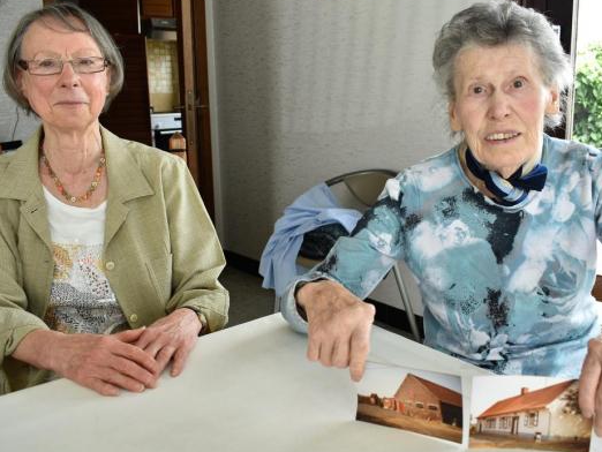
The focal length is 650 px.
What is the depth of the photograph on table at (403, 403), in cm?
92.0
